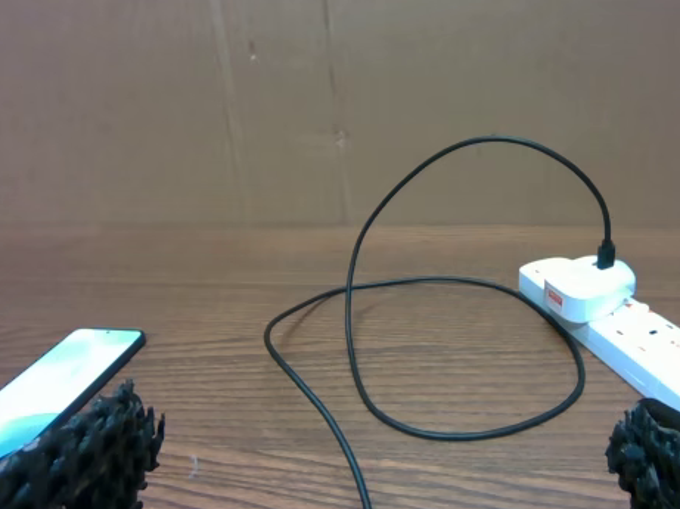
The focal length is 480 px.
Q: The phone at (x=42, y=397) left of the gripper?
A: yes
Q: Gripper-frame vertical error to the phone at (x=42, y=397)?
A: down: 18.8 cm
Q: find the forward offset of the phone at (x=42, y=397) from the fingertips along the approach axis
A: about 21.1 cm
